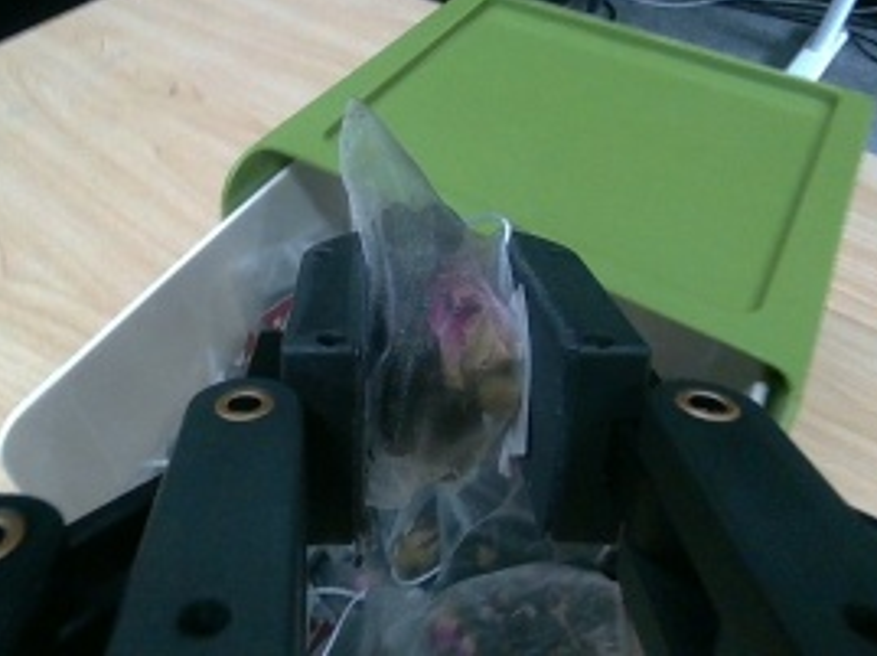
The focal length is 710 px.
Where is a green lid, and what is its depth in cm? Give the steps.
Location: (650, 148)
Opposite edges: (350, 79), (831, 262)
Size in pixels = sqrt((831 - 350)**2 + (262 - 79)**2) = 515 px
Real size ~ 13.6 cm
Distance from the camera = focal length * real size / size in pixels = 710 * 13.6 / 515 = 18.7 cm
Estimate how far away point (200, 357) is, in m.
0.20
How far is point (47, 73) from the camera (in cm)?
46.3
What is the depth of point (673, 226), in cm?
17.4
